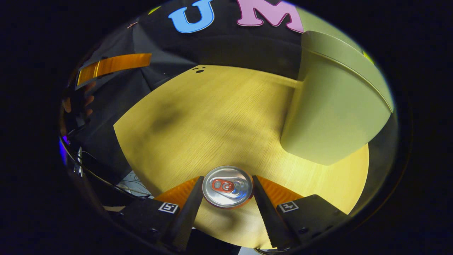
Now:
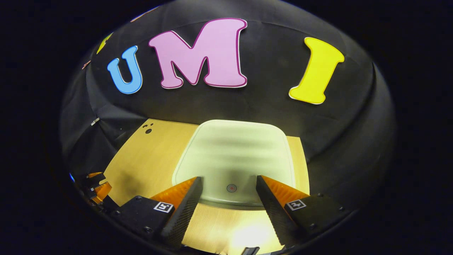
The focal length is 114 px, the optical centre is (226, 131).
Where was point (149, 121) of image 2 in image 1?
[201, 65]
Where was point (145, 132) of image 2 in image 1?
[196, 72]
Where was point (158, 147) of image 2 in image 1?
[210, 84]
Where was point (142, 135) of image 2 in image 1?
[189, 75]
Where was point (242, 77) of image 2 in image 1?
out of view
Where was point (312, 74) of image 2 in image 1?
out of view
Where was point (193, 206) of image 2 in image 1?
on the gripper
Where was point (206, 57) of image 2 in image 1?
out of view
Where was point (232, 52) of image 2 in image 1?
out of view
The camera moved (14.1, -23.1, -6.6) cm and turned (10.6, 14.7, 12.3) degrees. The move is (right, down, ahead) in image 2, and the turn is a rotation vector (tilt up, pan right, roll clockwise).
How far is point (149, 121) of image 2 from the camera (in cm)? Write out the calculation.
Same point in image 1: (201, 65)
Lens distortion: too large to triangulate
Estimated depth ≈ 76.6 cm
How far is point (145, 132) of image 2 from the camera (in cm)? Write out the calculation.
Same point in image 1: (196, 72)
Lens distortion: too large to triangulate
Estimated depth ≈ 66.7 cm
